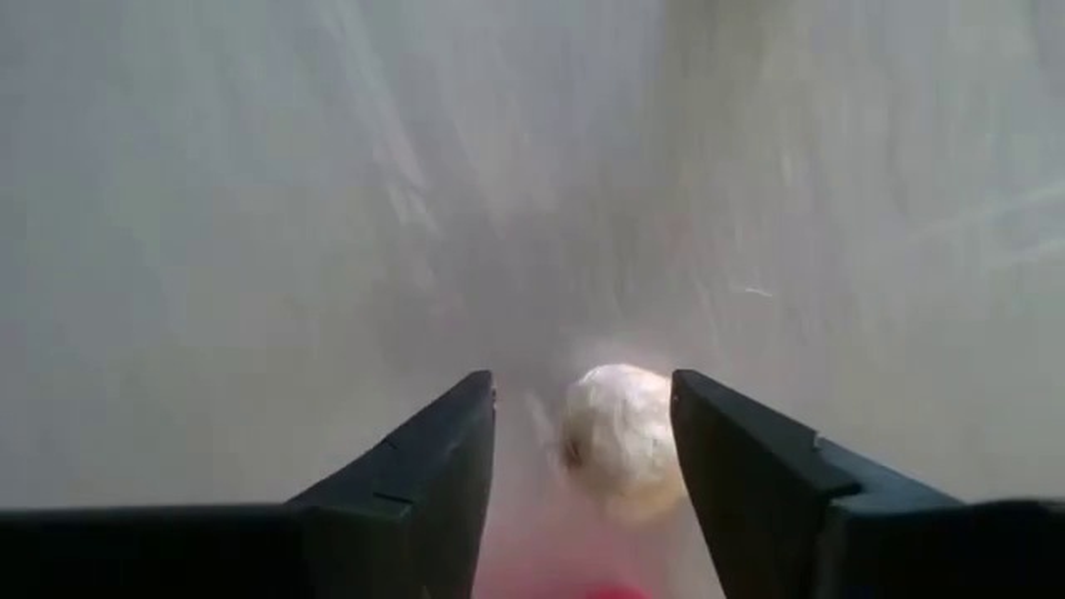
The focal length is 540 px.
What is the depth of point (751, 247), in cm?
16.9
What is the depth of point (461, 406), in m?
0.09
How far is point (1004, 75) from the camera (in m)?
0.17
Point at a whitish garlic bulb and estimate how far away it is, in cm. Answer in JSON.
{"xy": [616, 430], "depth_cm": 15.7}
